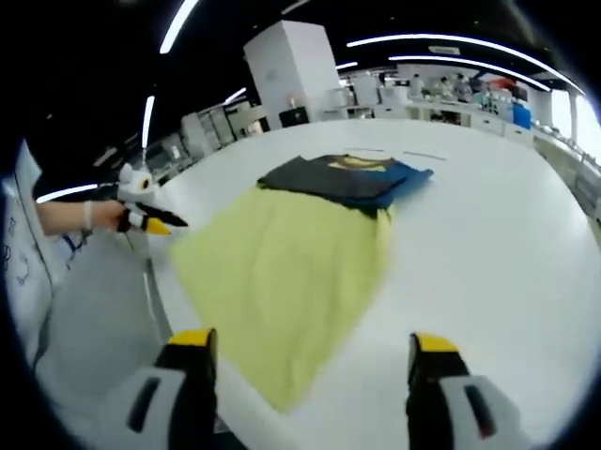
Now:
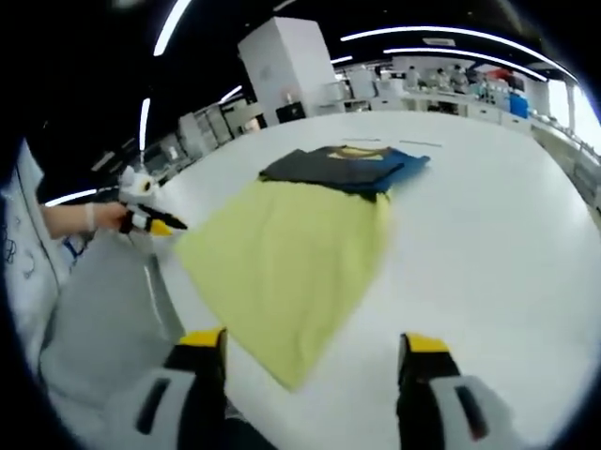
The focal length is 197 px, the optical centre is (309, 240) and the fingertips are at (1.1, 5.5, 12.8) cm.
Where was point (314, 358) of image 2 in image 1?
[307, 384]
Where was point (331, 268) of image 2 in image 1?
[327, 288]
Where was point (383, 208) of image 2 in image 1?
[384, 226]
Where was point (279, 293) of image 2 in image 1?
[272, 311]
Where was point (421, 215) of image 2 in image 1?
[423, 233]
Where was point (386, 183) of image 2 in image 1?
[388, 197]
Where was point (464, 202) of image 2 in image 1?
[468, 219]
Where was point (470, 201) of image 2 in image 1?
[475, 218]
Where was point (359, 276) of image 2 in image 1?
[356, 298]
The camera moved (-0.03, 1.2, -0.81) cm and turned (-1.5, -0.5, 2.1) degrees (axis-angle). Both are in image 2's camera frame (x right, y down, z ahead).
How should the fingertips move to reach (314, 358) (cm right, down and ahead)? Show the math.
Same point in image 1: (307, 384)
Lens distortion: too large to triangulate
Depth by eye: about 13.4 cm
Right of the camera: about 0.4 cm
Down from the camera: about 9.2 cm
Offset = (right, down, depth) - fingertips = (0.4, 9.2, 13.4) - (1.1, 5.5, 12.8) = (-0.7, 3.7, 0.6) cm
Between the fingers? no
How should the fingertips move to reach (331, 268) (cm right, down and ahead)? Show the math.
Same point in image 1: (327, 288)
Lens distortion: small
Without the rotation = (327, 288) rotated by (1.5, 0.5, -2.1) degrees = (330, 282)
Parallax in y = 282 - 268 = 14 px
Pixels from centre = 282 - 240 = 42 px
Depth = (focal length * move down - pixels from centre * move ahead) / parallax = (197 * 1.2 - 42 * (-0.81)) / 14 = (236.4 - (-34.02)) / 14 = 270.42 / 14 = 19.3 cm
Right of the camera = (x - centre x) * depth / focal length = (331 - 309) * 19.3 / 197 = 2.2 cm
Down from the camera = (y - centre y) * depth / focal length = (268 - 240) * 19.3 / 197 = 2.7 cm
Offset = (right, down, depth) - fingertips = (2.2, 2.7, 19.3) - (1.1, 5.5, 12.8) = (1.1, -2.8, 6.5) cm
Between the fingers? no
